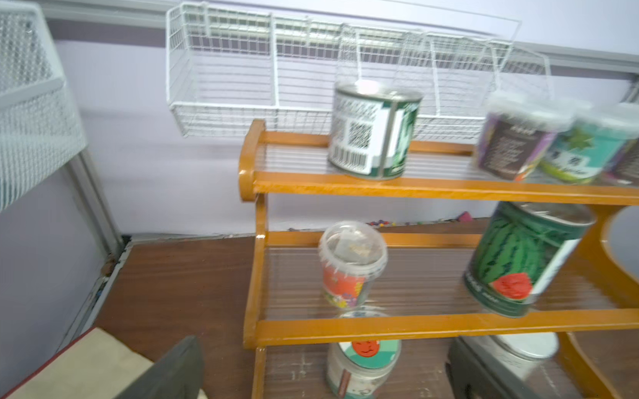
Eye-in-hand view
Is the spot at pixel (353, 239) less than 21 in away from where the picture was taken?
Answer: Yes
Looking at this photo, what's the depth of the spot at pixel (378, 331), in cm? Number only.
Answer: 25.6
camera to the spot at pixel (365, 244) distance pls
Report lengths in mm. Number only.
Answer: 269
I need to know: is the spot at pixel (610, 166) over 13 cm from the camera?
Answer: Yes
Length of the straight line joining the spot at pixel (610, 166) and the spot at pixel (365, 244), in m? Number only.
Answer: 0.274
